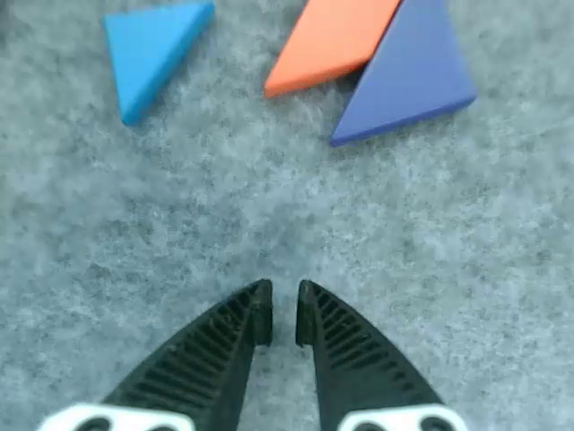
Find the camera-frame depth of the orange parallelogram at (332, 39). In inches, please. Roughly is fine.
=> 5 inches
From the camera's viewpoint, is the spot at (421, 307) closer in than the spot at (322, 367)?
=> No
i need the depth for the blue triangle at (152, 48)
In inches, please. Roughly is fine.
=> 5 inches
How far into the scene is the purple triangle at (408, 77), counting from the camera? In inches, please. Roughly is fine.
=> 5 inches
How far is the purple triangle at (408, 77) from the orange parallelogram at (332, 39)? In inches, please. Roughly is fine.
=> 1 inch
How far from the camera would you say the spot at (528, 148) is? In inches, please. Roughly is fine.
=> 5 inches
